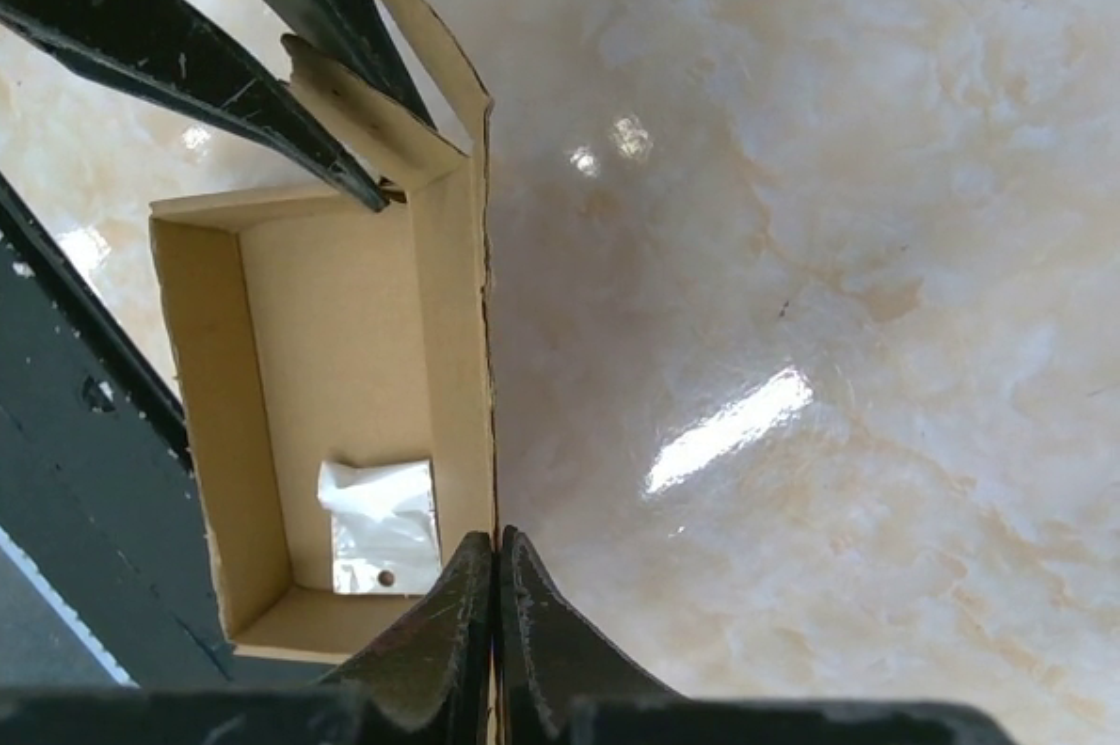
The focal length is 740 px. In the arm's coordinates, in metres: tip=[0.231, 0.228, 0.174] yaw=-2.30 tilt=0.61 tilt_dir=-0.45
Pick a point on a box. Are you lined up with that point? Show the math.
Box: pixel (326, 318)
Going straight down, the gripper lands at: (580, 386)
Offset right in the picture ≈ -0.108 m
Offset up in the picture ≈ 0.024 m
Picture right, in the arm's axes = (cos(yaw), sin(yaw)) = (cos(-2.30), sin(-2.30)) = (-0.666, -0.746)
Picture up, in the arm's axes = (-sin(yaw), cos(yaw)) = (0.746, -0.666)
Move = offset right × picture right + offset up × picture up = -0.108 × (-0.666, -0.746) + 0.024 × (0.746, -0.666) = (0.090, 0.065) m
Goal = tip + move = (0.231, 0.228) + (0.090, 0.065) = (0.321, 0.293) m
Distance to move = √(0.090² + 0.065²) = 0.111 m
Lined up (within 0.02 m)? 0.111 ≥ 0.02, so no
